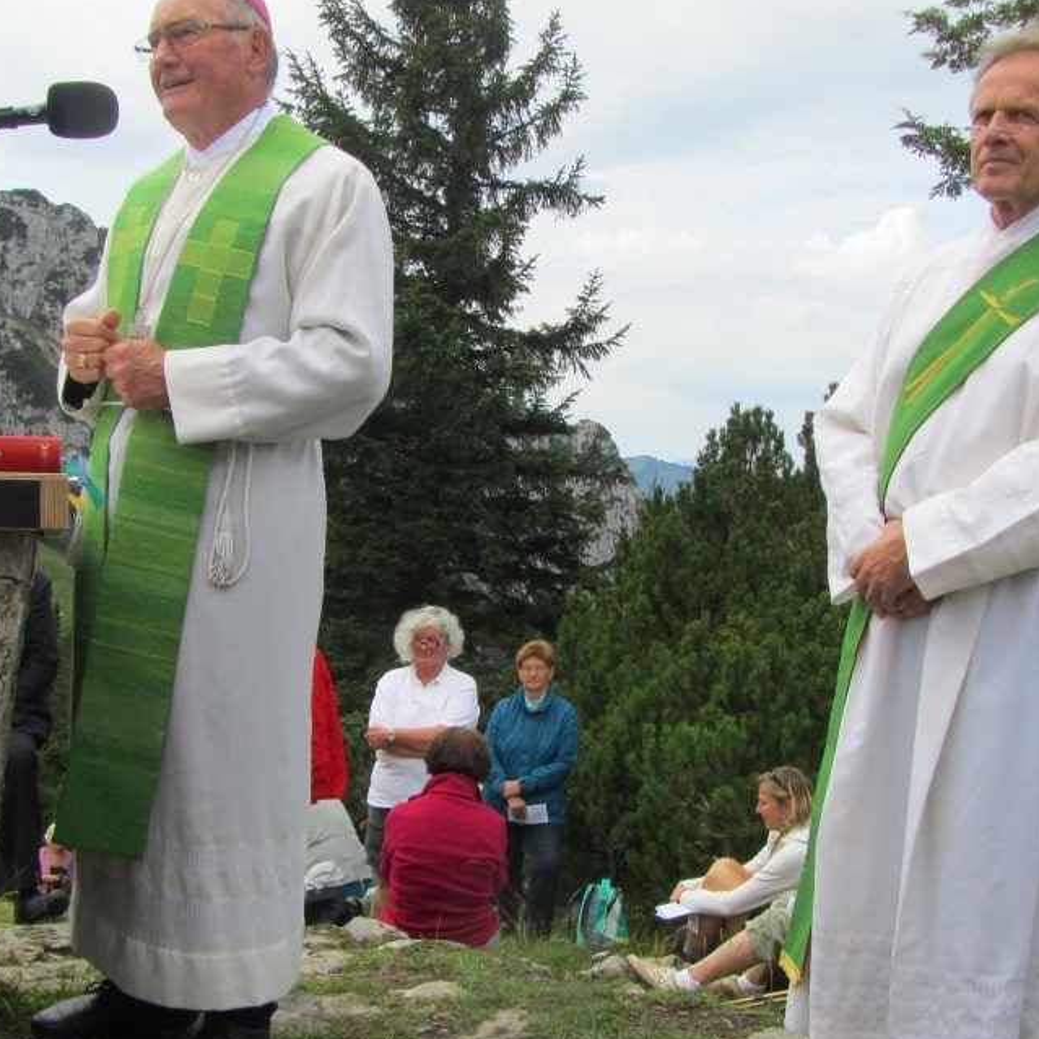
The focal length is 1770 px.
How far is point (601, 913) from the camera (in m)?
8.148
